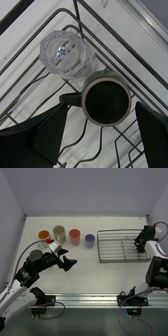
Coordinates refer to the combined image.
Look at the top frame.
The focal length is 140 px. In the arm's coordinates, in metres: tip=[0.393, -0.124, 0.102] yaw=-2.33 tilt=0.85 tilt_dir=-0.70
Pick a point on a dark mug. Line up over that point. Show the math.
Dark mug: pixel (106, 101)
Going straight down, the gripper lands at: (100, 102)
Gap right in the picture ~ 0.006 m
Gap up in the picture ~ 0.002 m
Picture right, in the arm's axes = (cos(yaw), sin(yaw)) = (cos(-2.33), sin(-2.33)) = (-0.688, -0.725)
Picture up, in the arm's axes = (-sin(yaw), cos(yaw)) = (0.725, -0.688)
Move = gap right * picture right + gap up * picture up = 0.006 * (-0.688, -0.725) + 0.002 * (0.725, -0.688) = (-0.003, -0.006) m
Goal = tip + move = (0.393, -0.124) + (-0.003, -0.006) = (0.390, -0.130) m
Distance to move = sqrt((-0.003)**2 + (-0.006)**2) = 0.007 m
Already lined up (within 0.02 m)? 0.007 < 0.02, so yes
